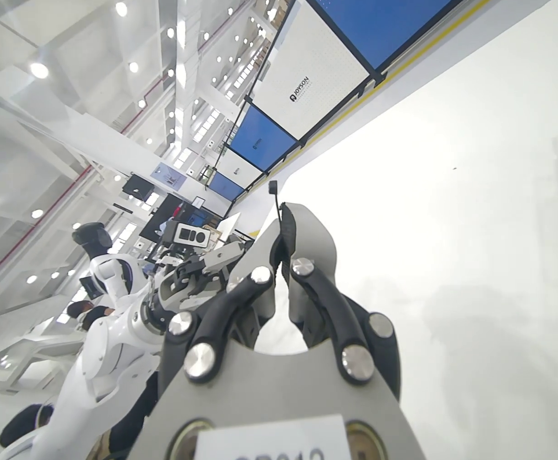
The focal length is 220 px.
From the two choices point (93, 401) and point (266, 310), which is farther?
point (93, 401)

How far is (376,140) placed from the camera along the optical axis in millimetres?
380

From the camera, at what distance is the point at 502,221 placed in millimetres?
163

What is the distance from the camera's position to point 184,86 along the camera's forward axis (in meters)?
5.22

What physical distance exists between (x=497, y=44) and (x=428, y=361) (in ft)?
1.32

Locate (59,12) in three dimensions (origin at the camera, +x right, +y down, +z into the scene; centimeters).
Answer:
(-331.9, -329.9, 299.3)

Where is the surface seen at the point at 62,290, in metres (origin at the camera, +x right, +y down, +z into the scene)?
(-5.473, 1.525, 5.441)

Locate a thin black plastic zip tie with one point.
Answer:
(274, 196)

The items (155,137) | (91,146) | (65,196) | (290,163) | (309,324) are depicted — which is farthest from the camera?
(155,137)

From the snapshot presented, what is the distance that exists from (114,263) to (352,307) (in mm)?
1752

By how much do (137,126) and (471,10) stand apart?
20.507 ft

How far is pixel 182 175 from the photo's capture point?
4.50m

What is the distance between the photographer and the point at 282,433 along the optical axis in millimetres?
46

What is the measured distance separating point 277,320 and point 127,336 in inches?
8.49

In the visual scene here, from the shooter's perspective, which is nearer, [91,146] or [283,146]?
[283,146]

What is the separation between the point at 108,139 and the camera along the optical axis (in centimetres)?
381.1

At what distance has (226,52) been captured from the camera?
532.8cm

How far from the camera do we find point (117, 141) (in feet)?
12.72
